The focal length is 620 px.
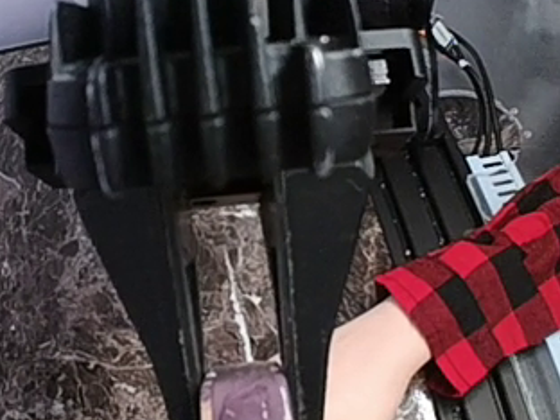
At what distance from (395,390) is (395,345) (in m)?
0.027

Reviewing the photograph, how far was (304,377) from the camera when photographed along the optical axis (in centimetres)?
13.9

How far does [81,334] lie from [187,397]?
0.308 metres

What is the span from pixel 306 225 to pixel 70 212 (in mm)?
399

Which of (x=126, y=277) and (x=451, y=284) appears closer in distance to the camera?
(x=126, y=277)

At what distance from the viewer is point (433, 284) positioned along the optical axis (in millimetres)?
376

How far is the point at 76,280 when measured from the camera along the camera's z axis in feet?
1.468

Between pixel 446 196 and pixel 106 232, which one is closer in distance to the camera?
pixel 106 232

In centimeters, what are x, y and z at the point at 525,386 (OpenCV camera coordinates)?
(16.1, 11.7, 37.5)

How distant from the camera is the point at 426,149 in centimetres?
51.1

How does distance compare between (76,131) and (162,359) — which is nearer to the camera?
(76,131)

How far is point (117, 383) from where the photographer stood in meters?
0.395

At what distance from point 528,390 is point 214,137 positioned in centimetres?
38.0

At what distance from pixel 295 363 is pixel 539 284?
31.7 centimetres

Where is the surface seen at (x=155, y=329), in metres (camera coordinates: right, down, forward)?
(-0.028, 0.027, 0.135)

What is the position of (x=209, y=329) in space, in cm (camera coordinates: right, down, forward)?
(-4.8, 8.2, 41.9)

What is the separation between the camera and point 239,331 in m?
0.418

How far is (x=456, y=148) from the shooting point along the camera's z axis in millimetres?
510

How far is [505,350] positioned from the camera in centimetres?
37.1

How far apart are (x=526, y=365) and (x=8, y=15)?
0.667 metres

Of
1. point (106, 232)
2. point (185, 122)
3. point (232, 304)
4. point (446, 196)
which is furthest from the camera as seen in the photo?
point (446, 196)

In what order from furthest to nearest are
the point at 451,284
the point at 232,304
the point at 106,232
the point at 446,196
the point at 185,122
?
the point at 446,196 > the point at 232,304 > the point at 451,284 > the point at 106,232 > the point at 185,122

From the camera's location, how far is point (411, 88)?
0.146 metres
